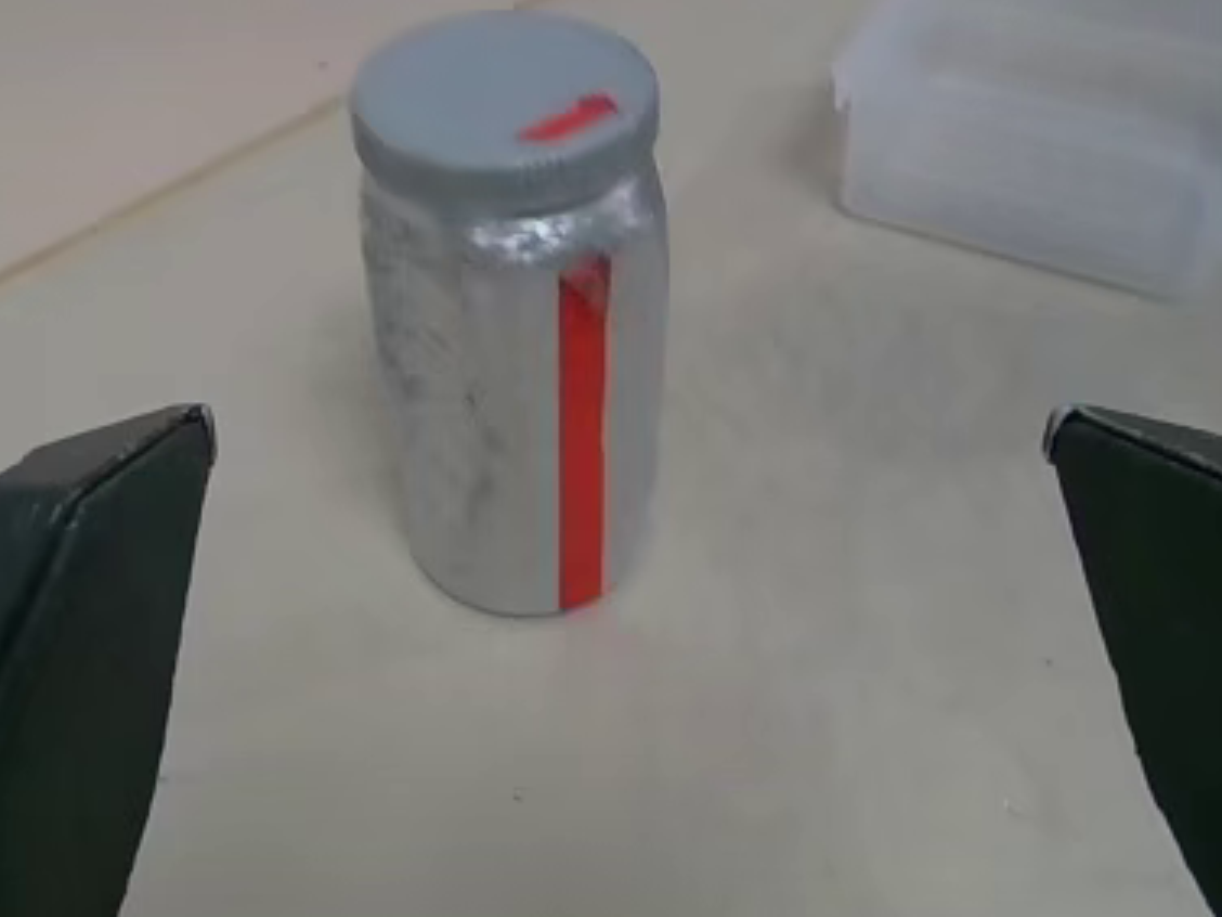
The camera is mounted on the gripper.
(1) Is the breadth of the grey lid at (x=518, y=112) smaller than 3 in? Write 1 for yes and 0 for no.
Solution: 1
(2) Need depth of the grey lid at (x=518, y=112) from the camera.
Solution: 204 mm.
